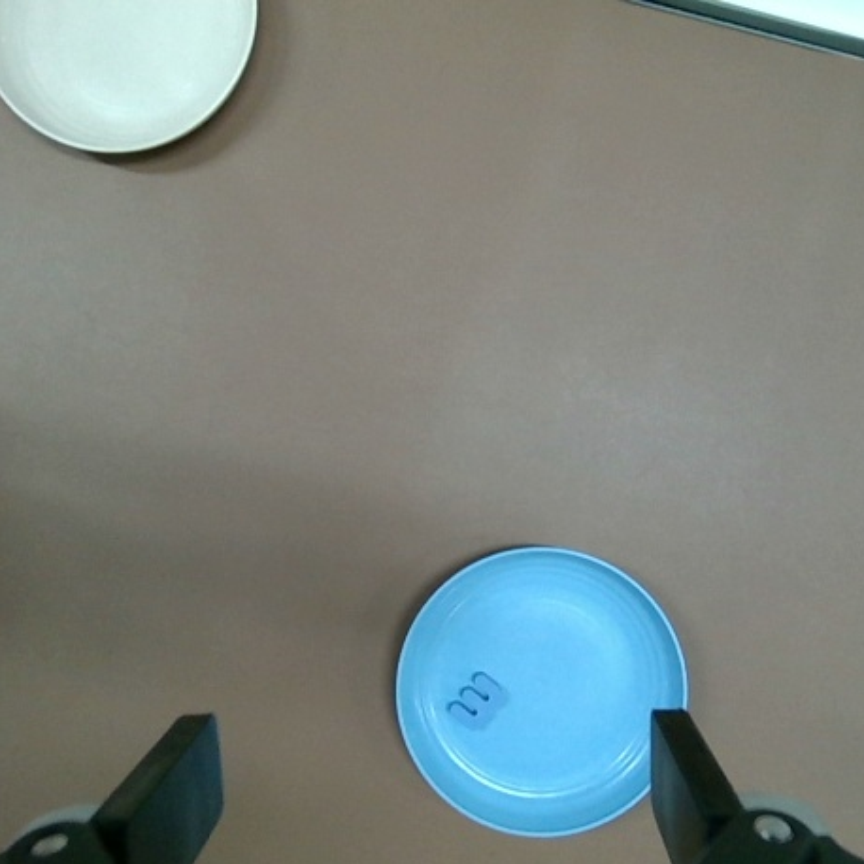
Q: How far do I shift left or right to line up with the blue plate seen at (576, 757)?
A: 7.7 cm right.
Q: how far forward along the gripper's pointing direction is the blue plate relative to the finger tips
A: Approximately 32.3 cm.
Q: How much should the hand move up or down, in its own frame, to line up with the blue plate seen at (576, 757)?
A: 18.9 cm down.
